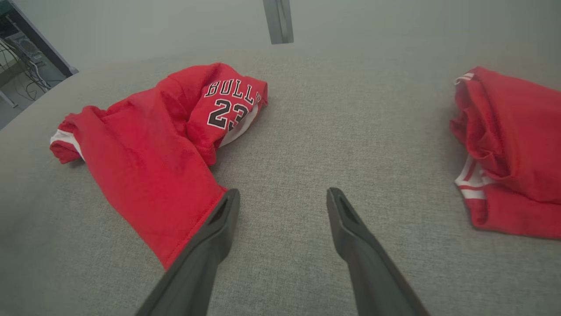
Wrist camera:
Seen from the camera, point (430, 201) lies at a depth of 16.9 cm.
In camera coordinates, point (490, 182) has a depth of 15.3 cm.
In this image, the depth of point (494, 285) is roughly 13.3 cm.
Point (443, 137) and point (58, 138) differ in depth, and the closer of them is point (443, 137).
